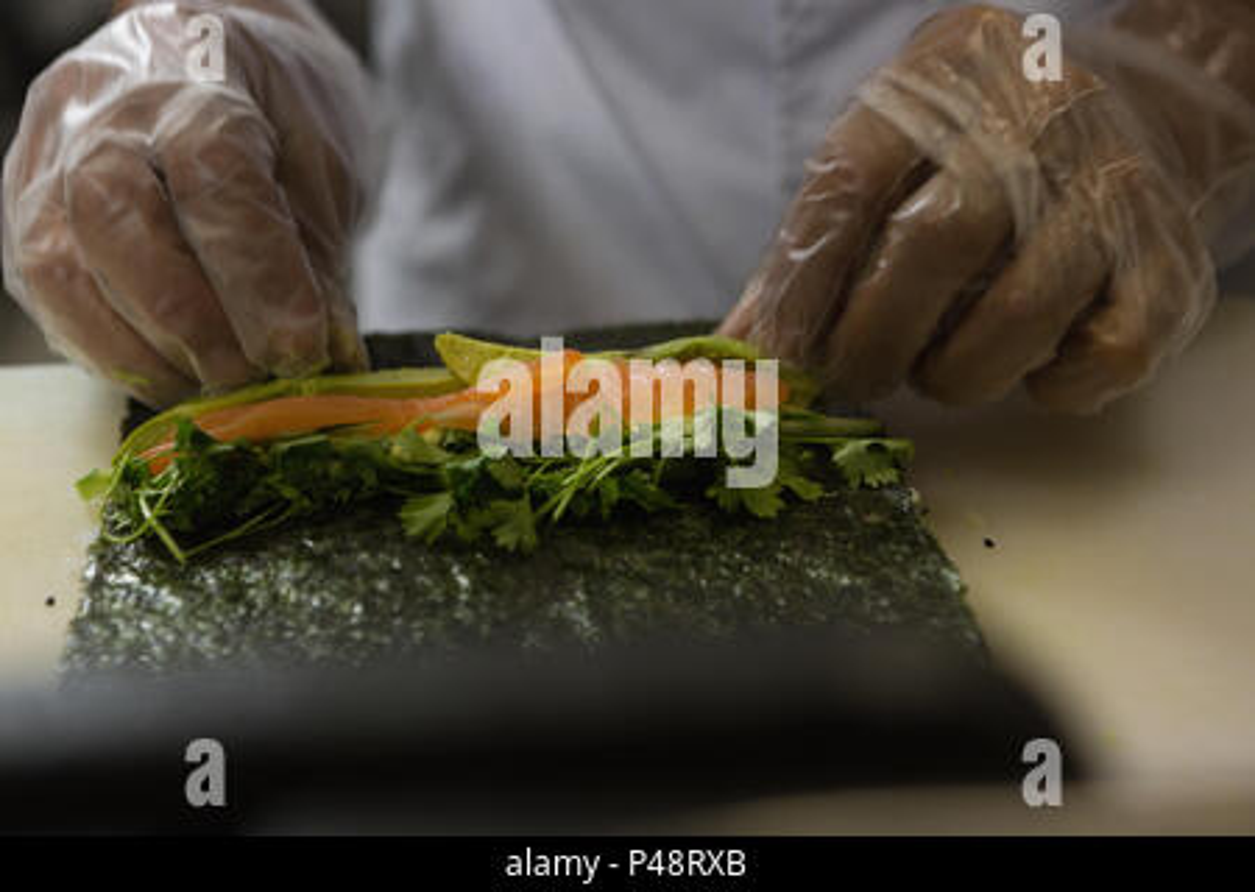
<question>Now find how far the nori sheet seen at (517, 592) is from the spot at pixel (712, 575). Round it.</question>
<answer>Roughly 2 in</answer>
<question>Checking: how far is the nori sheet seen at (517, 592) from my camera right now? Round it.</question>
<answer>Roughly 18 in</answer>
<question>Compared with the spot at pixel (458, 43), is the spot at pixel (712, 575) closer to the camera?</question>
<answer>Yes</answer>
